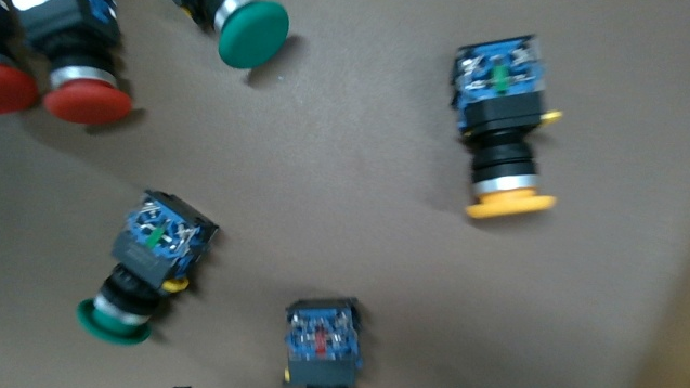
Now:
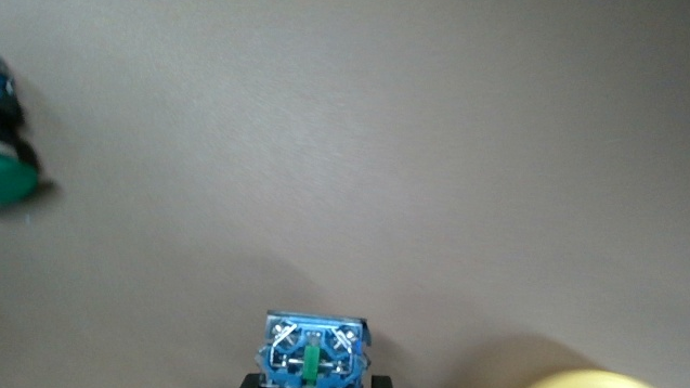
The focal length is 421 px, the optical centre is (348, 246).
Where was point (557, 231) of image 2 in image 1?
out of view
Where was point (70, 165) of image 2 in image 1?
[314, 11]
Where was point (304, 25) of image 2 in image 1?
out of view
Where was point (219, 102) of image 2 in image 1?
out of view
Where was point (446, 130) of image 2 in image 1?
out of view
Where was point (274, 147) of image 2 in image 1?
out of view
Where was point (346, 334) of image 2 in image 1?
moved
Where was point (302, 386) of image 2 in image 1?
moved
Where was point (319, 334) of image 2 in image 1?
moved
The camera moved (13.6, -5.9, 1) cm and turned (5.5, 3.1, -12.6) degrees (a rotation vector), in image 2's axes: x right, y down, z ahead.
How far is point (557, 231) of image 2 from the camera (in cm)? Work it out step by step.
Same point in image 1: out of view, so can't triangulate
Estimated depth ~ 19.5 cm
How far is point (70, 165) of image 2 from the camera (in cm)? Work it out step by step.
Same point in image 1: (314, 11)
Lens distortion: small
With the camera's turn undone = (314, 11) rotated by (-5.5, -3.1, 12.6) degrees = (339, 57)
Parallax in x = 339 - 70 = 269 px
Pixels from centre = 339 - 348 = -9 px
Depth = (focal length * move right - pixels from centre * move ahead) / parallax = (421 * 13.6 - (-9) * 1) / 269 = (5725.6 - (-9)) / 269 = 5734.6 / 269 = 21.3 cm
